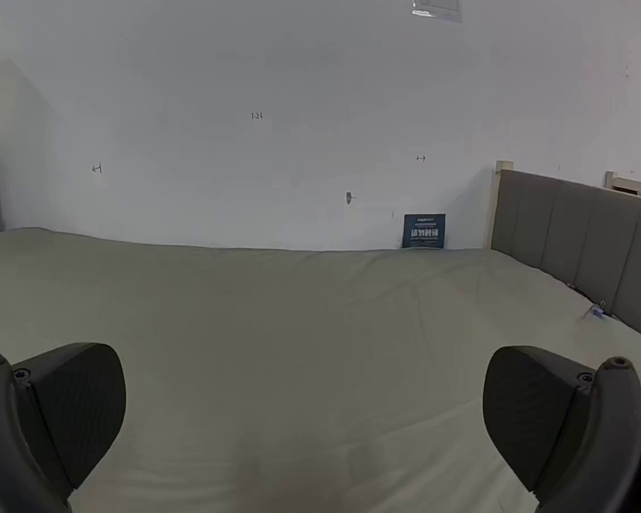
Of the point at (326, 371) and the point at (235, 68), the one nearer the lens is the point at (326, 371).
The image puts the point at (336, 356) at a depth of 0.578 m.
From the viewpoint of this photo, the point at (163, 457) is 0.336 m away.
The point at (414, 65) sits 1.002 m from the camera.
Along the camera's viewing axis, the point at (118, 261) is 0.893 m out.
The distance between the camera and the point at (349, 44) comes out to 0.957 m.
